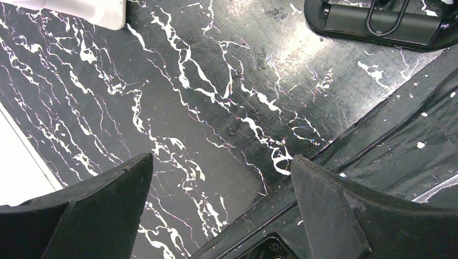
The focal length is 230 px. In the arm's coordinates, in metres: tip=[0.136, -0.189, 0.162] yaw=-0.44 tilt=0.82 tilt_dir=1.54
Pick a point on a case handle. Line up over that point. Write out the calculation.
Case handle: pixel (378, 21)
Going straight down, the gripper lands at: (269, 130)
Gap right in the picture ≈ 0.100 m
Gap up in the picture ≈ 0.107 m
Picture right, in the arm's axes = (cos(yaw), sin(yaw)) = (cos(-0.44), sin(-0.44)) = (0.905, -0.426)
Picture up, in the arm's axes = (-sin(yaw), cos(yaw)) = (0.426, 0.905)
Move = gap right × picture right + gap up × picture up = 0.100 × (0.905, -0.426) + 0.107 × (0.426, 0.905) = (0.136, 0.054) m
Goal = tip + move = (0.136, -0.189) + (0.136, 0.054) = (0.272, -0.135) m
Distance to move = √(0.136² + 0.054²) = 0.146 m
Lined up before moving (within 0.02 m)? 0.146 ≥ 0.02, so no
